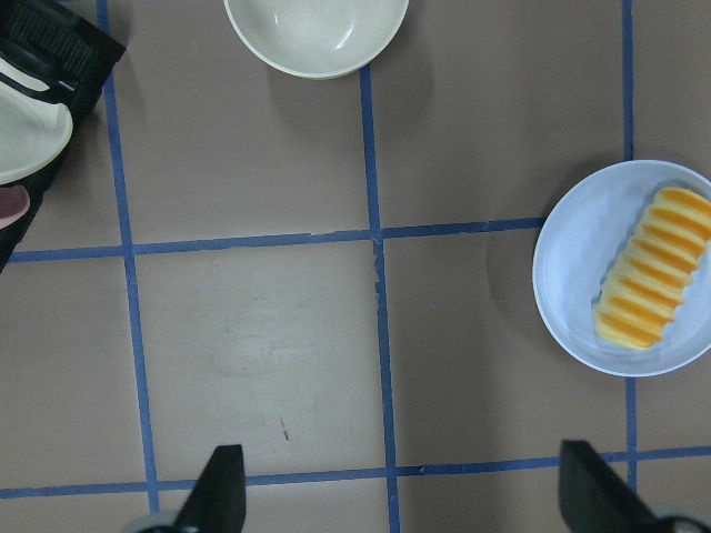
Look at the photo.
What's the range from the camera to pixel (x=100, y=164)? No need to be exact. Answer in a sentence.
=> Along the camera's viewing axis, pixel (x=100, y=164) is 48 cm out.
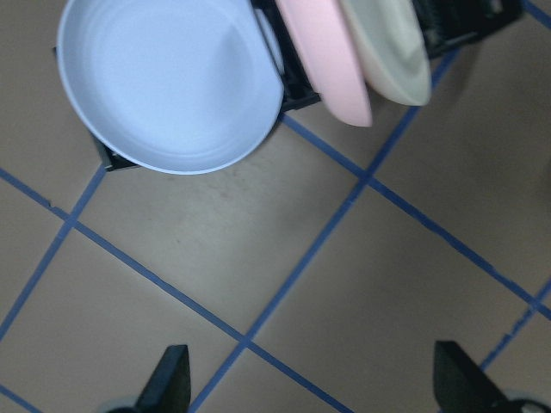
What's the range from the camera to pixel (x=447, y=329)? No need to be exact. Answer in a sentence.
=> Along the camera's viewing axis, pixel (x=447, y=329) is 47 cm out.
